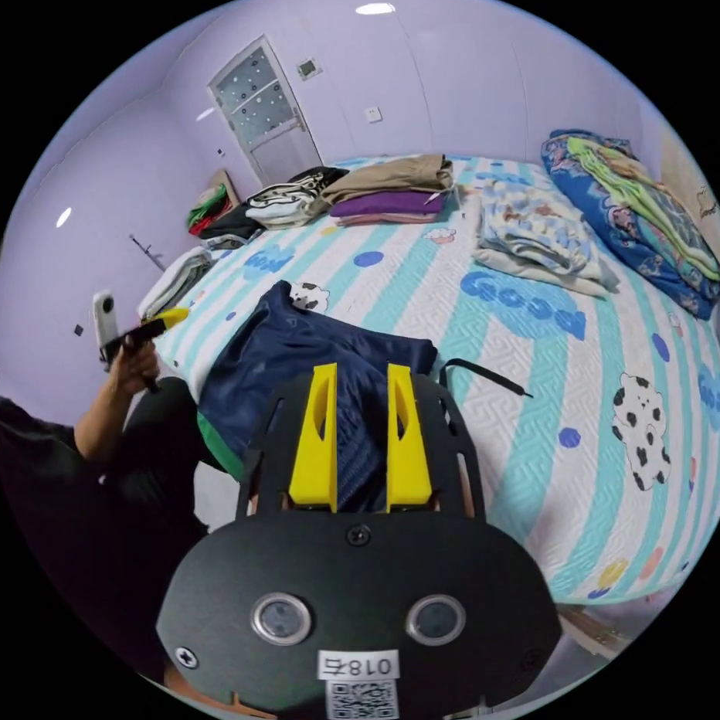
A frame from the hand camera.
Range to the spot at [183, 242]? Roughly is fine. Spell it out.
Two hundred thirteen centimetres

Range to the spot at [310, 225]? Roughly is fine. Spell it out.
Eighty centimetres

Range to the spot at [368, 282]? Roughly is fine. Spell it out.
Fifty centimetres

